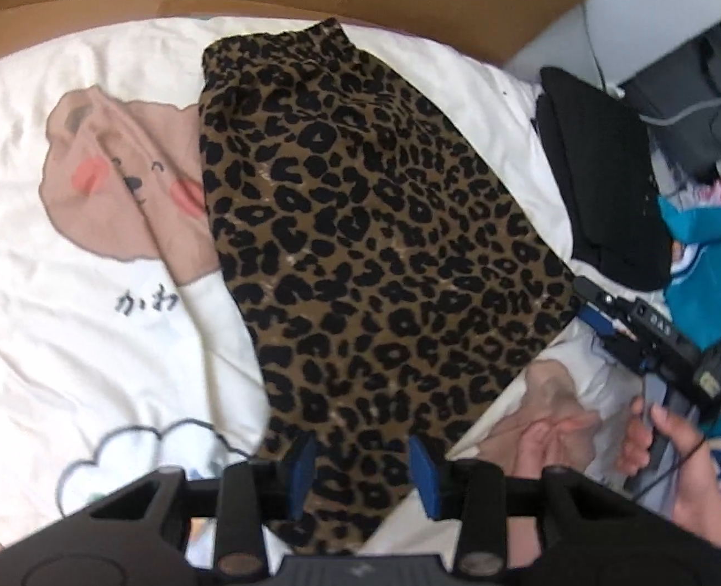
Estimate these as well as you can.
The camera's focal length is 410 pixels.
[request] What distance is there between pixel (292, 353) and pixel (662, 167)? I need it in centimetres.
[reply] 74 centimetres
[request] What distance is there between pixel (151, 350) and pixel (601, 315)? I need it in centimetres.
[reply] 37 centimetres
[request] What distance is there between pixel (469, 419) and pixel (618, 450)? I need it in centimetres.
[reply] 24 centimetres
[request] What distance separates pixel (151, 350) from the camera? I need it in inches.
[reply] 10 inches
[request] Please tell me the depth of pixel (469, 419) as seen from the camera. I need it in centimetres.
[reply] 30 centimetres
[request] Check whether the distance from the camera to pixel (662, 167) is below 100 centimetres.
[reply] Yes
